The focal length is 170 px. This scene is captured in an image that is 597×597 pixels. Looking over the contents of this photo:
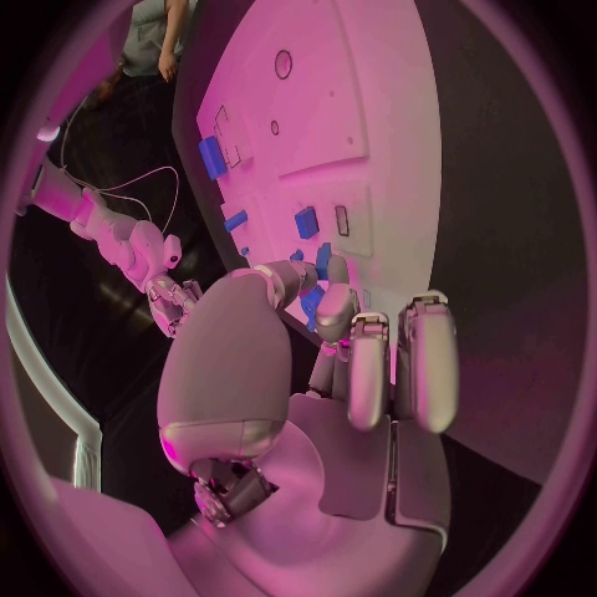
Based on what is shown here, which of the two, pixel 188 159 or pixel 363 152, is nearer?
pixel 363 152

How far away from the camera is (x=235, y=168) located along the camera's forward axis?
8.87 inches

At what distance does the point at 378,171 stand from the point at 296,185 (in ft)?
0.294

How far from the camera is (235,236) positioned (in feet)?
1.118

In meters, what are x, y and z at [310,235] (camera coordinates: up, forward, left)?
(0.049, 0.161, -0.009)

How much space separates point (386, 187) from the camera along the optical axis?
0.334 feet

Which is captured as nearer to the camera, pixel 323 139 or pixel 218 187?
pixel 323 139

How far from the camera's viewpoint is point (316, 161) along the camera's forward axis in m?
0.123

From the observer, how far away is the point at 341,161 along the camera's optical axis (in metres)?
0.114

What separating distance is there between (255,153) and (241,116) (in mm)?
45

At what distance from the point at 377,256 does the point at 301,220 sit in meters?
0.075

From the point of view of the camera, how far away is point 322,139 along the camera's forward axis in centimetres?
10.8

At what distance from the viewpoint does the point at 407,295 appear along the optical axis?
0.135 m

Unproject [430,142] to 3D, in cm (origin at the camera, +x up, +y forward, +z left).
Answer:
(7.3, 6.5, -7.6)

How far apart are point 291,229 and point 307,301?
8.2 centimetres

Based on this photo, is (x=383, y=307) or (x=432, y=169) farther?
(x=383, y=307)

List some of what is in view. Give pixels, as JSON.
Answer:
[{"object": "small blue peg", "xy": [322, 263]}]

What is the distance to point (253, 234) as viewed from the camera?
275mm
